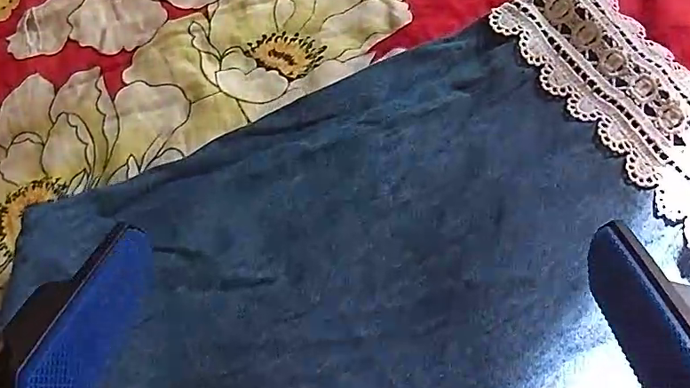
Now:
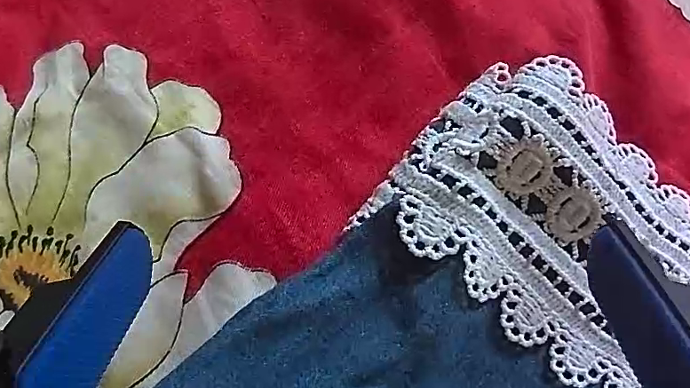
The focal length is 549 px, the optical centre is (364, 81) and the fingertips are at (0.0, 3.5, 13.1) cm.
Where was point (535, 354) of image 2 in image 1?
[558, 100]
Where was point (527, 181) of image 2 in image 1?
[561, 16]
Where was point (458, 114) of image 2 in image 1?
out of view
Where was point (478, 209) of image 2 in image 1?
[531, 20]
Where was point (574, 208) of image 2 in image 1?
[586, 32]
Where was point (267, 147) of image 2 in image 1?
[429, 7]
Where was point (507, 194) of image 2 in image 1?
[549, 21]
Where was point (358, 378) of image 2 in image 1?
[457, 85]
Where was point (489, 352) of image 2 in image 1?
[532, 92]
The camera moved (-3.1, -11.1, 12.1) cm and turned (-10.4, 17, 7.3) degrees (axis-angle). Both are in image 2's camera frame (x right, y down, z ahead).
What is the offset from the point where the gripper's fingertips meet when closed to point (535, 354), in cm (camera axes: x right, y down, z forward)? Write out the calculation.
Same point in image 1: (558, 100)
Lens distortion: too large to triangulate
Depth ≈ 12.1 cm
Right of the camera ≈ 4.3 cm
Down from the camera ≈ 6.9 cm
Offset = (right, down, depth) - fingertips = (4.3, 6.9, 12.1) - (0.0, 3.5, 13.1) = (4.3, 3.4, -1.0) cm
Between the fingers? no
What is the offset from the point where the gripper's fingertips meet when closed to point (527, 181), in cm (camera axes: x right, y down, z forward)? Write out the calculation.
Same point in image 1: (561, 16)
Lens distortion: small
Corrected for the turn = (561, 16) rotated by (10.4, -17, -7.3) degrees = (379, -96)
Parallax in y = -96 - 181 = -277 px
Pixels from centre = -96 - 81 = -177 px
Depth = (focal length · move down - pixels from centre · move ahead) / parallax = (549 · (-11.1) - (-177) · 12.1) / (-277) = (-6093.9 - (-2141.7)) / (-277) = -3952.2 / (-277) = 14.3 cm
Right of the camera ≈ 4.4 cm
Down from the camera ≈ 2.7 cm
Offset = (right, down, depth) - fingertips = (4.4, 2.7, 14.3) - (0.0, 3.5, 13.1) = (4.4, -0.8, 1.2) cm
Between the fingers? maybe
